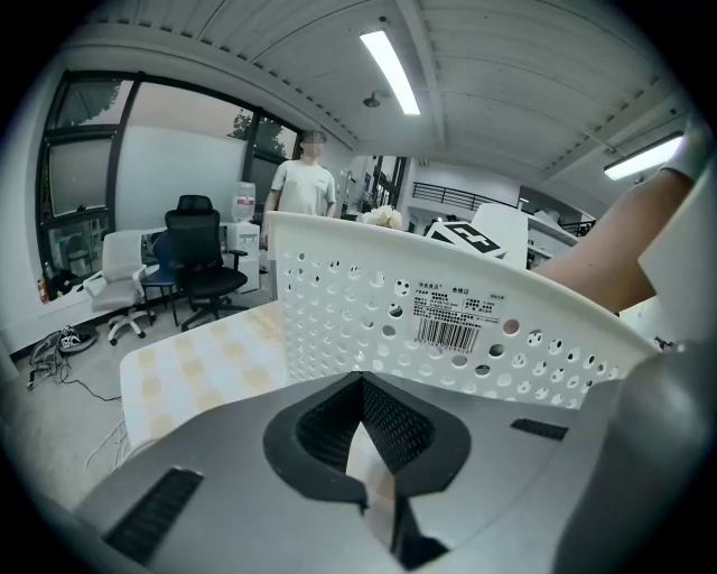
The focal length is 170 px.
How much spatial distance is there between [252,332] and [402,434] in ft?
1.026

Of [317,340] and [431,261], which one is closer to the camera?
[431,261]

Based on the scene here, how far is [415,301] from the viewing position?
0.304ft

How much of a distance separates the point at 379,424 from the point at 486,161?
12.290 feet

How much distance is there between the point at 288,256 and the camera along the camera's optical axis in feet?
0.437

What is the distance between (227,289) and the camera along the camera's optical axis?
45.34 inches

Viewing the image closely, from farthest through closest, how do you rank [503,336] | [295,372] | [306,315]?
[295,372] > [306,315] > [503,336]

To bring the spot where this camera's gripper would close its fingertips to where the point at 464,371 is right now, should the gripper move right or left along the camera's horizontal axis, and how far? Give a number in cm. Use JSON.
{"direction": "right", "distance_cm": 5.8}

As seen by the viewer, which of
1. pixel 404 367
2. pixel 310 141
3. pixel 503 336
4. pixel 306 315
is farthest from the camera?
pixel 310 141

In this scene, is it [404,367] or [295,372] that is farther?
[295,372]

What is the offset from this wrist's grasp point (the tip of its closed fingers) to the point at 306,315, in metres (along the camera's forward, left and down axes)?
(0.034, 0.053, -0.031)

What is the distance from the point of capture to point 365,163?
359.1cm

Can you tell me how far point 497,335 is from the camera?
74mm

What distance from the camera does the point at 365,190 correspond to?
3511mm

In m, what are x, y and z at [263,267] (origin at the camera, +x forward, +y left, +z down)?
(2.293, 1.388, -0.335)

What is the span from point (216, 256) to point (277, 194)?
869mm

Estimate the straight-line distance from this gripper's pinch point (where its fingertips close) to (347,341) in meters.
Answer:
0.028

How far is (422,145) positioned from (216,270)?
12.171 ft

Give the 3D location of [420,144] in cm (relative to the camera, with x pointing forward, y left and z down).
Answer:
(245.5, -114.8, -270.1)

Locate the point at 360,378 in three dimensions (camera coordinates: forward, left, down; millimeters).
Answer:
(97, -1, 54)

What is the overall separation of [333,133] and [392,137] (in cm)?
112.6

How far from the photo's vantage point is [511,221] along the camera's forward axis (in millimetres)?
339

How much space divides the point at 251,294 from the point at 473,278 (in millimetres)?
2334

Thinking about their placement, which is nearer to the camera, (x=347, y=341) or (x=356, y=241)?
(x=356, y=241)

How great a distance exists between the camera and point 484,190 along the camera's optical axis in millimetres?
3793

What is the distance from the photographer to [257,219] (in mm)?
2286

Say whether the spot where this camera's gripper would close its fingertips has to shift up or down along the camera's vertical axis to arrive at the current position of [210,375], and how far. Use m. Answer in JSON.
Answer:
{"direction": "down", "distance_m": 0.068}
